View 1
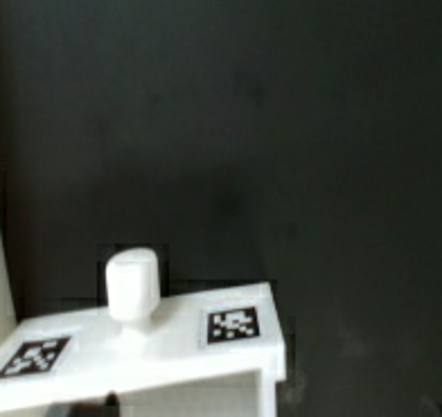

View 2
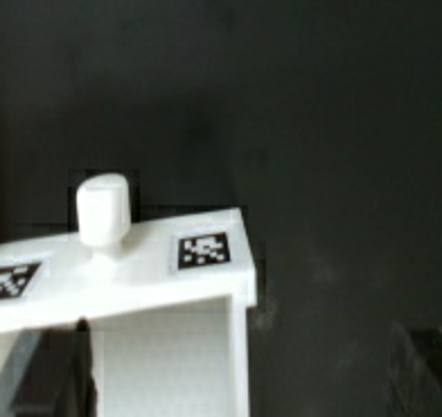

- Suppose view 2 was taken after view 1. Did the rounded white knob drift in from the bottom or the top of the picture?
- The bottom
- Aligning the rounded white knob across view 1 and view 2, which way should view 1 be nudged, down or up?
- Up
